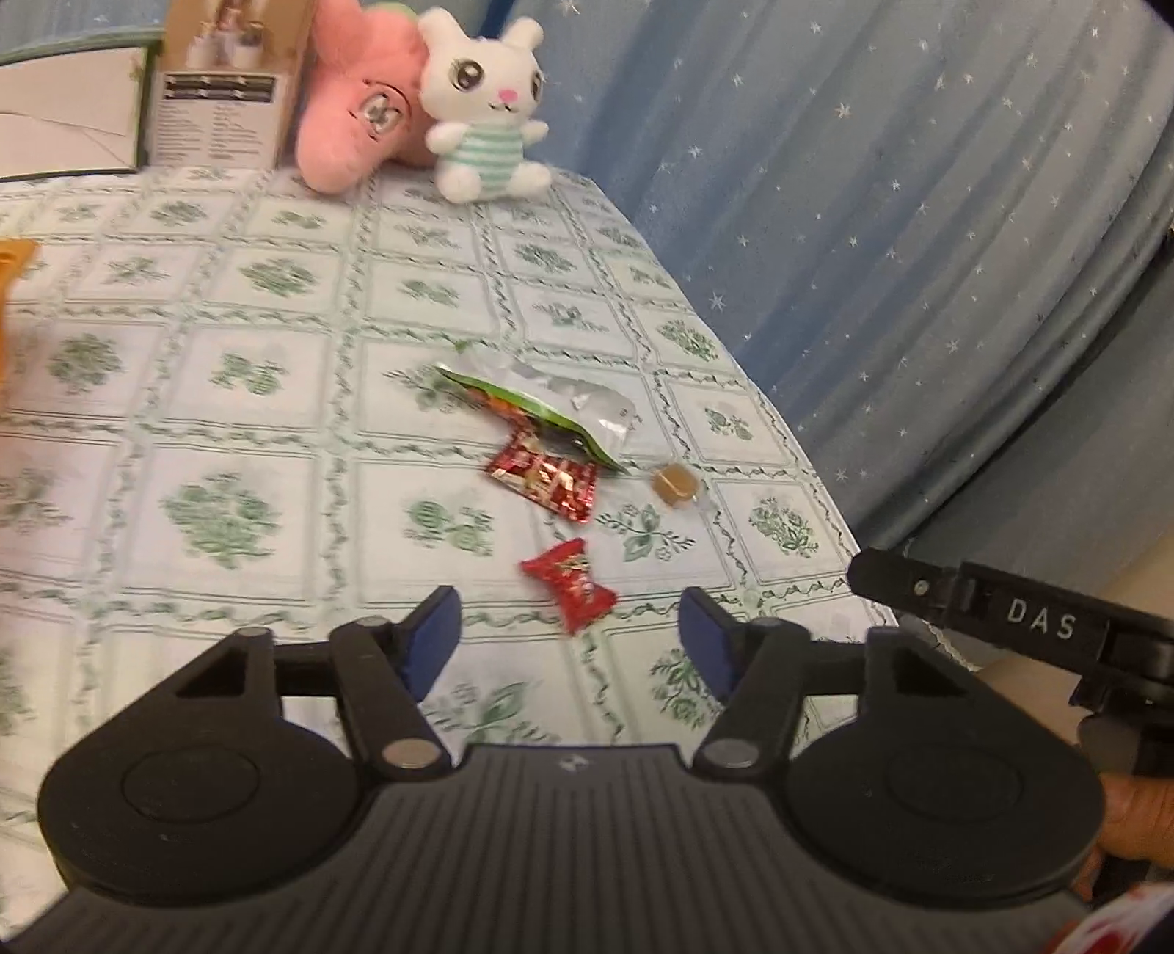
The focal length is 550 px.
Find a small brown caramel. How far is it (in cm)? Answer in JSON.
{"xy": [674, 482], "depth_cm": 29.4}
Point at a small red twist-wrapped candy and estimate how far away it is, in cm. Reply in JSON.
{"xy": [571, 594], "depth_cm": 21.8}
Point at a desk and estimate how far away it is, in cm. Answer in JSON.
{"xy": [220, 411], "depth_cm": 22.0}
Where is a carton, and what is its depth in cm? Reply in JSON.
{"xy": [220, 95], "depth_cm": 31.6}
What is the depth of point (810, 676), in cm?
8.1
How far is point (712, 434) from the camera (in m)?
0.358
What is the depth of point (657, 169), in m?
0.705
